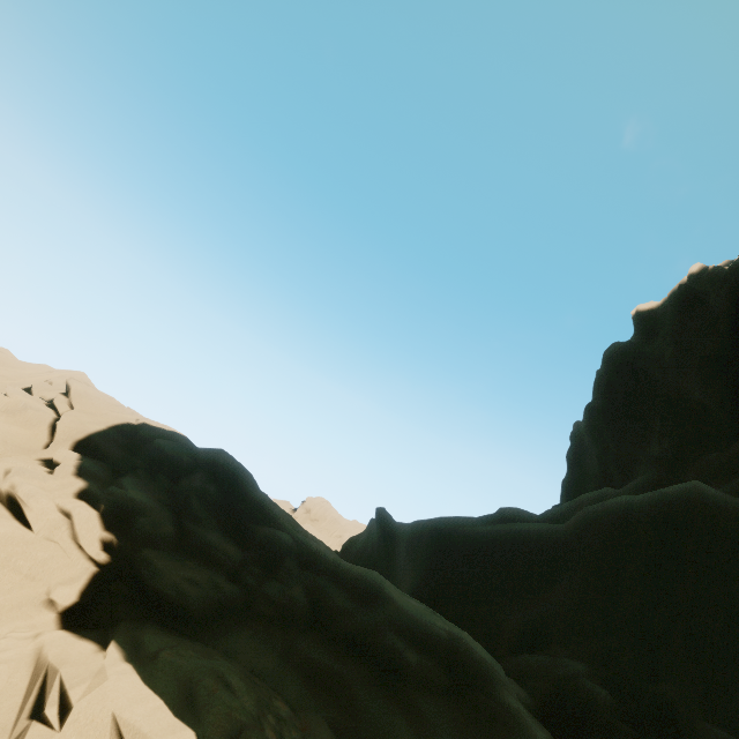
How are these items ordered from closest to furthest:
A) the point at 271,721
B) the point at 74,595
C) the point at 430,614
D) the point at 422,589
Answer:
the point at 271,721, the point at 74,595, the point at 430,614, the point at 422,589

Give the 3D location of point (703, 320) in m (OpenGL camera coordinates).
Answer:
(16.84, 2.47, -18.61)

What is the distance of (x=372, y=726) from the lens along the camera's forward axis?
21.4 feet

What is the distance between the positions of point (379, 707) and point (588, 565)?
9.51 metres

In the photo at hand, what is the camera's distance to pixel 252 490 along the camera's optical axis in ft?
37.2

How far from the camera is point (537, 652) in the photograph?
11.6 metres

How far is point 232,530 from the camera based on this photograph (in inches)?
400

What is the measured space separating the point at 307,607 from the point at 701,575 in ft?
36.5

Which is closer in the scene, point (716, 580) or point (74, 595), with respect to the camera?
point (74, 595)

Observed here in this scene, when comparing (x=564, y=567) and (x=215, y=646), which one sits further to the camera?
(x=564, y=567)

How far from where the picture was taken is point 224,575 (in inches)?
341

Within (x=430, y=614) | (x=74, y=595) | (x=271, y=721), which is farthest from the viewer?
(x=430, y=614)

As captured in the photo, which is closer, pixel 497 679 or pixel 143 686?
pixel 143 686

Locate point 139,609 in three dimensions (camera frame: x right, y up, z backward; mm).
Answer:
(-4408, -4585, -7070)

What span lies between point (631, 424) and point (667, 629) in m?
13.7

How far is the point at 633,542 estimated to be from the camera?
12141 millimetres

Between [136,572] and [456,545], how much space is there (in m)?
12.8

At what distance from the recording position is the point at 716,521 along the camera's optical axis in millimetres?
11148

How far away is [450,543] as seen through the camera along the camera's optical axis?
53.8 feet

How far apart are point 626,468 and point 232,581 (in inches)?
886

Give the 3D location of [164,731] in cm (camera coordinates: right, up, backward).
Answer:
(-251, -444, -453)

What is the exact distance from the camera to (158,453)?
34.9 ft

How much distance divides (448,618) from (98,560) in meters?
12.4
